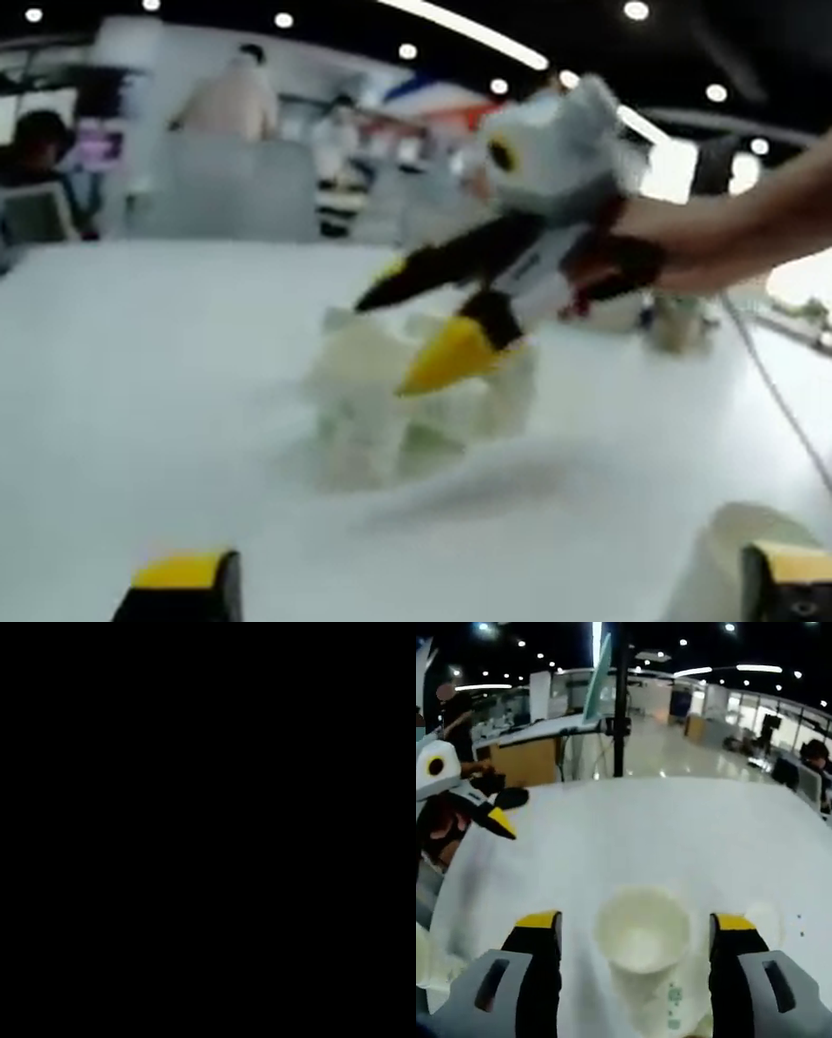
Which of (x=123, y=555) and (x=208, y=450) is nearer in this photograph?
(x=123, y=555)

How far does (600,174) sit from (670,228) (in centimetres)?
5.1

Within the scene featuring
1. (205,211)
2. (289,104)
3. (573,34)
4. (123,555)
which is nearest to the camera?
(123,555)

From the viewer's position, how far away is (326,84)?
466.7 cm

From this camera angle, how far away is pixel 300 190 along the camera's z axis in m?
1.12

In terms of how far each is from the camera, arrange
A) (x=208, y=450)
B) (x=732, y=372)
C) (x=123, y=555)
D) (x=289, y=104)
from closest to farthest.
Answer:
(x=123, y=555)
(x=208, y=450)
(x=732, y=372)
(x=289, y=104)

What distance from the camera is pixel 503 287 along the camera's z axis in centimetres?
21.9

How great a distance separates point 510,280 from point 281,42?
525.4 centimetres

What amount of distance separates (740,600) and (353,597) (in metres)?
0.17

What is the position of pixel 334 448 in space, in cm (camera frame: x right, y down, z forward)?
(-5.3, 8.5, 27.2)

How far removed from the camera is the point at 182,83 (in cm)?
380.7

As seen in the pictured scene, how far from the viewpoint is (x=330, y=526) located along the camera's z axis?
234mm

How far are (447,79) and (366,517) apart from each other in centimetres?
600.6

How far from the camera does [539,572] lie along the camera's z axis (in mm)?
218

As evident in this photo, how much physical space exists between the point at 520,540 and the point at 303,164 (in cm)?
108.9

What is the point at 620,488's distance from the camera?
31.2cm

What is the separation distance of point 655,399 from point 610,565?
0.35 meters

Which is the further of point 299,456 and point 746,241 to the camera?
point 299,456

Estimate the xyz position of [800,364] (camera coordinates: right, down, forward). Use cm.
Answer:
(115.6, 12.6, 99.0)

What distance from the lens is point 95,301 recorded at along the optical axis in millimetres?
501

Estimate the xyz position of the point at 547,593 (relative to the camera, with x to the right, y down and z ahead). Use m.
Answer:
(0.068, 0.153, 0.202)

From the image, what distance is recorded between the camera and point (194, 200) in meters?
0.96

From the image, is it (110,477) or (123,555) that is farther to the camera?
(110,477)
